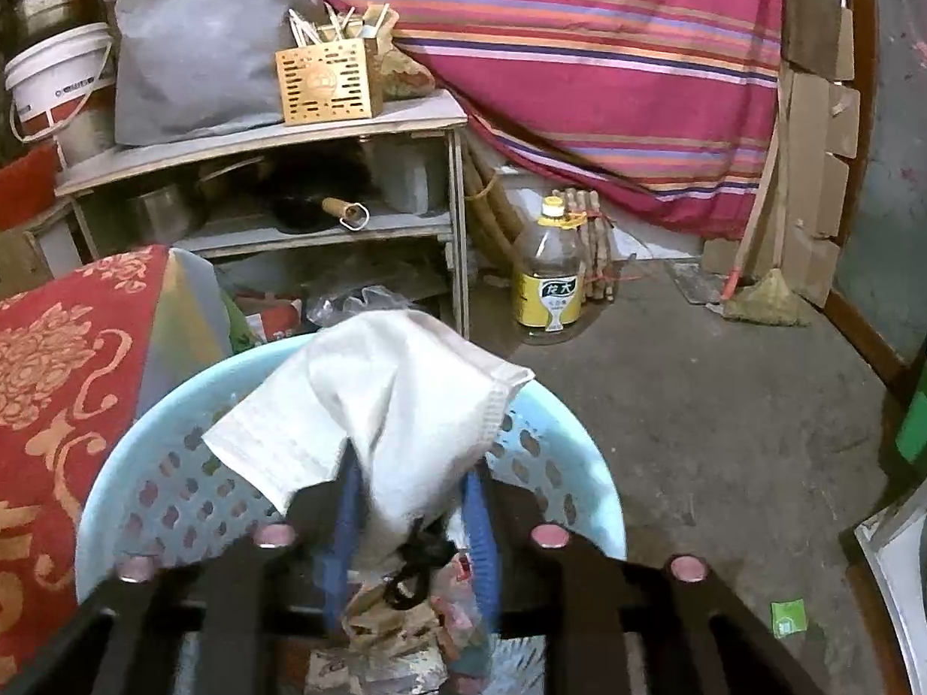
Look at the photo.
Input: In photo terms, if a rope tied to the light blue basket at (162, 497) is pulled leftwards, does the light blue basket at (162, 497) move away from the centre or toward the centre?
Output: away from the centre
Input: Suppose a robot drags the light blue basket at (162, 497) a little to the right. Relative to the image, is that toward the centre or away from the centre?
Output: toward the centre
